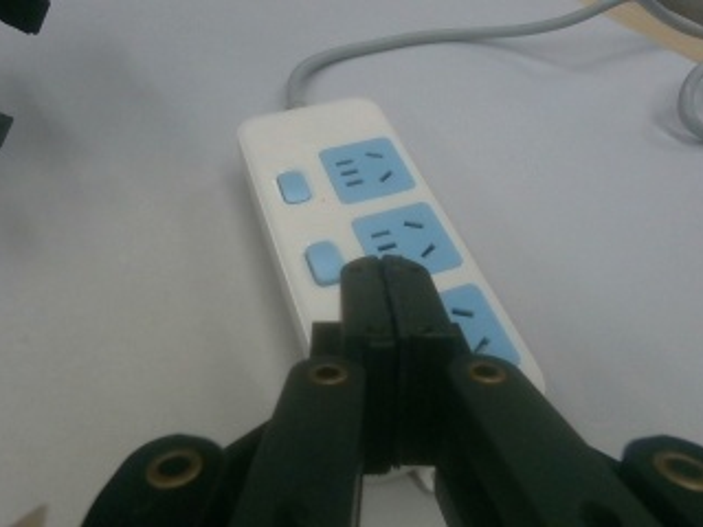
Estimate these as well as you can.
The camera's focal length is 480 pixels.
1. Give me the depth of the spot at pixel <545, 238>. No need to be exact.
23 cm
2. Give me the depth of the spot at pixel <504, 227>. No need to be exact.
23 cm
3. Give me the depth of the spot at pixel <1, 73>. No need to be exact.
28 cm
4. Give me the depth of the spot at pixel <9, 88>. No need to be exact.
27 cm
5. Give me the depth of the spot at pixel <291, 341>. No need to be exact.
19 cm
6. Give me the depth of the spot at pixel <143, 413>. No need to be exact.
17 cm
